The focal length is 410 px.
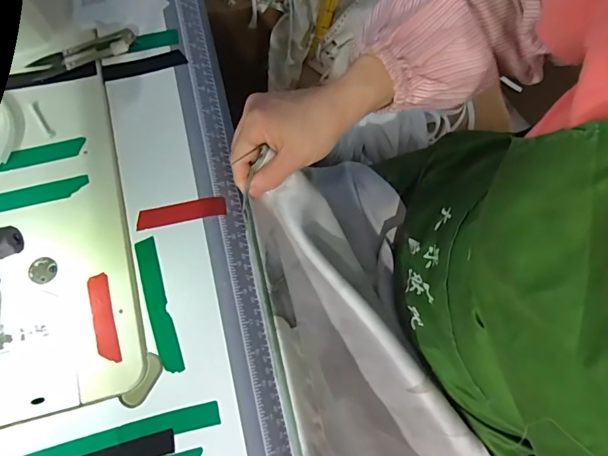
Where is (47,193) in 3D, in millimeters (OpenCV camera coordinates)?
(-225, -31, 364)

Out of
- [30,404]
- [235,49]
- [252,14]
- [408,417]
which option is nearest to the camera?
[30,404]

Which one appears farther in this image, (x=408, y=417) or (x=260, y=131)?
(x=408, y=417)

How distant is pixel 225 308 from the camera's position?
0.345 metres

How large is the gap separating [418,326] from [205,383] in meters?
0.232

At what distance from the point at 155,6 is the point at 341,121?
0.772 ft

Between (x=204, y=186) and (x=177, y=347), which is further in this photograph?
(x=204, y=186)

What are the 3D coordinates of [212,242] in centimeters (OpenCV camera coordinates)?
(-7.9, 1.2, 35.8)

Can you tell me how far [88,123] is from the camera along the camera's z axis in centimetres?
38.1

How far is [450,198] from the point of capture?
426 mm

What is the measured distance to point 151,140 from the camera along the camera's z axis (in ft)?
1.234

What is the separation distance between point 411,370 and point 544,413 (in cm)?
18.0

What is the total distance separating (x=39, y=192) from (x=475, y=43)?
1.273 feet

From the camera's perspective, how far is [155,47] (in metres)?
0.403

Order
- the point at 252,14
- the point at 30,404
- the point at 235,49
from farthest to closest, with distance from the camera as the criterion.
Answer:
the point at 235,49 → the point at 252,14 → the point at 30,404

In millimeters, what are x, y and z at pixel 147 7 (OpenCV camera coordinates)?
(-157, -221, 416)

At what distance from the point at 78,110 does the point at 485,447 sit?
1.741ft

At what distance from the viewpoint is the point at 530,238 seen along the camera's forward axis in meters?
0.240

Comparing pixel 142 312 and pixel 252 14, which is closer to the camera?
pixel 142 312

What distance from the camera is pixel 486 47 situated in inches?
13.19

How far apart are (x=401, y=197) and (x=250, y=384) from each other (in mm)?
311

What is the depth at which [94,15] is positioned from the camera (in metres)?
0.406

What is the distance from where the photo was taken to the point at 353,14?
0.689 meters
